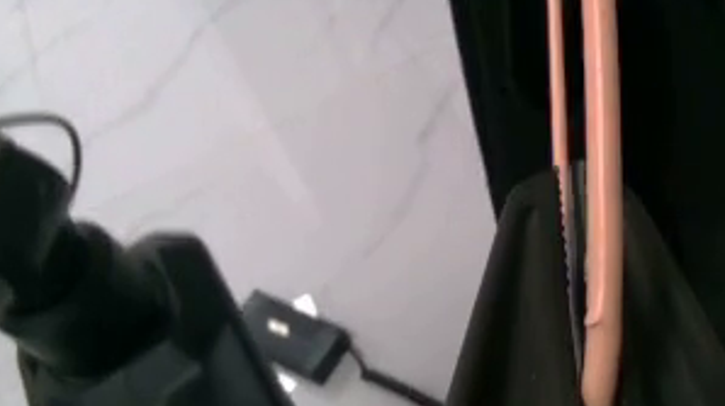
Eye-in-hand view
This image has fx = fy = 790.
the spot at pixel (6, 98) behind the spot at pixel (373, 98) (depth): 0.43 m.
the spot at pixel (336, 300) vs the spot at pixel (37, 395) depth delta: 0.88 m.
line length the spot at pixel (414, 161) to the spot at pixel (3, 385): 0.84 m.
shallower of the spot at pixel (414, 161) and the spot at pixel (397, 385): The spot at pixel (397, 385).
